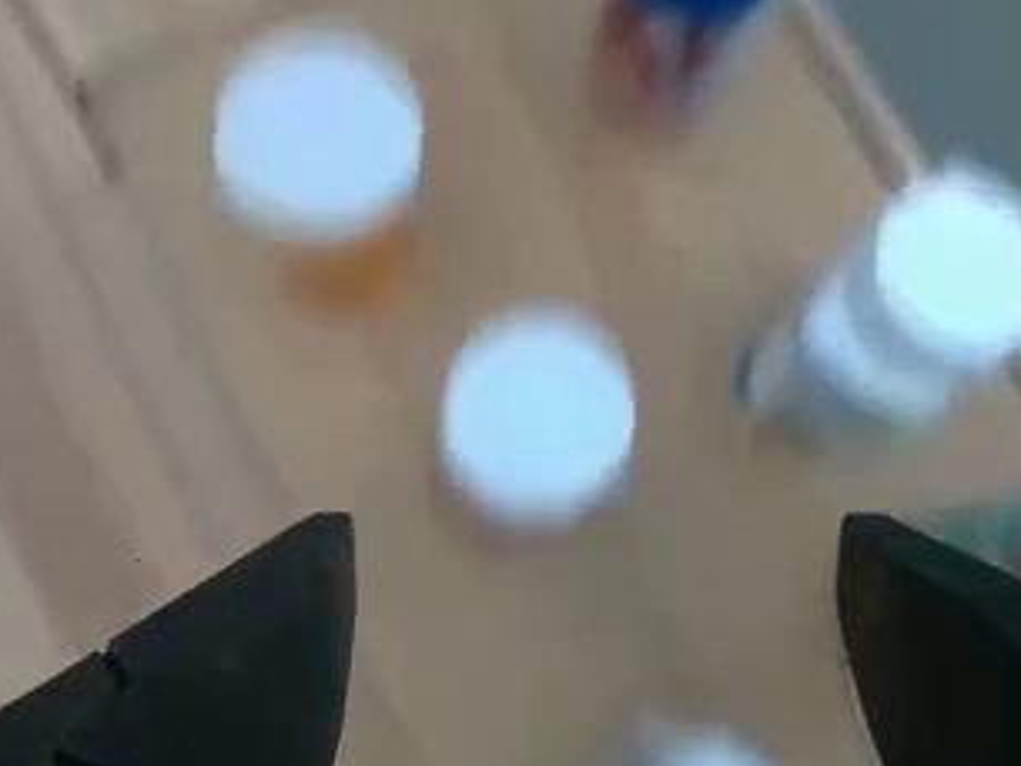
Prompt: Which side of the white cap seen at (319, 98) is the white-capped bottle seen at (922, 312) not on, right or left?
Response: Left.

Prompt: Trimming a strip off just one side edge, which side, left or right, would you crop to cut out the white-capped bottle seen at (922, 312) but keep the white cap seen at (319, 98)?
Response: Right.

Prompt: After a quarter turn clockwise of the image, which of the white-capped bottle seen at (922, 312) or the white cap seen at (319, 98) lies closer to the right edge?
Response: The white cap.

